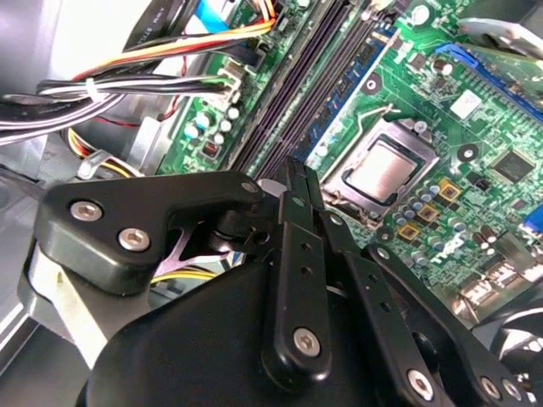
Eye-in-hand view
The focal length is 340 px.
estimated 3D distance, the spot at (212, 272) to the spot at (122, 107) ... 12.4 centimetres
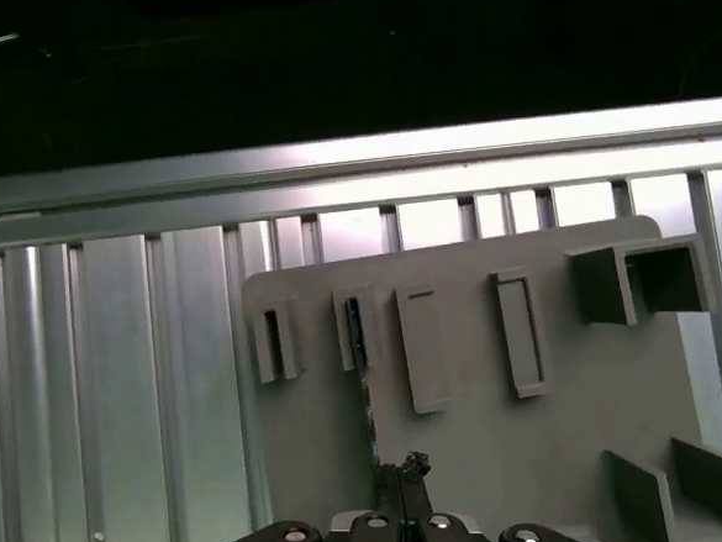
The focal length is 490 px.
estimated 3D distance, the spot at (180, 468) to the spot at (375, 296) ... 12.5 centimetres
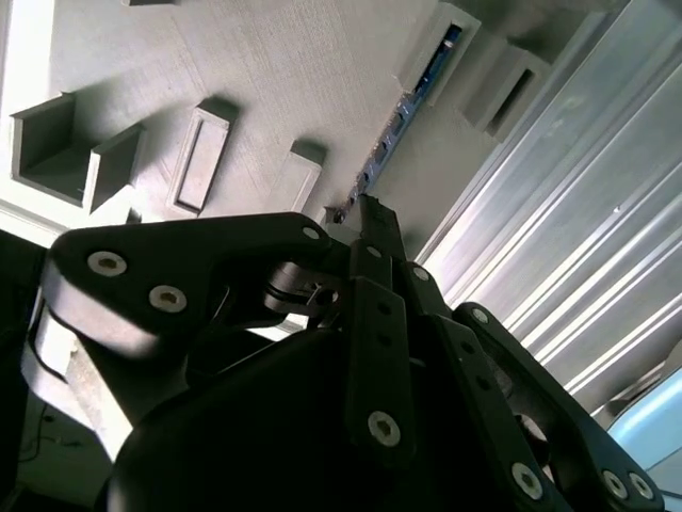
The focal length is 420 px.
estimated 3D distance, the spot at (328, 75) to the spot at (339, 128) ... 2.5 centimetres
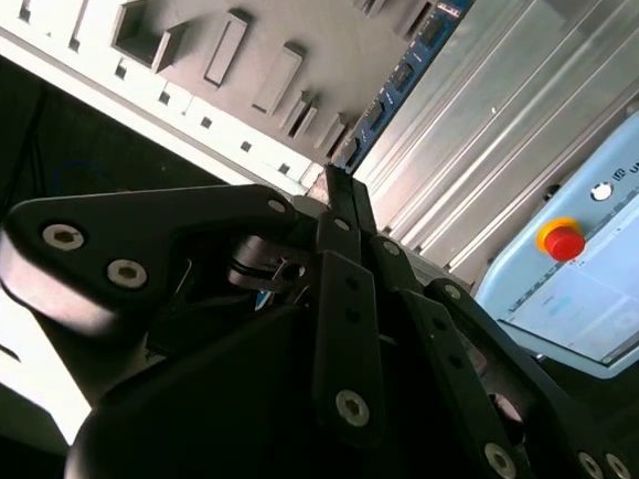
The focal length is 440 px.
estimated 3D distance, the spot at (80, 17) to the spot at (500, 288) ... 43.0 centimetres
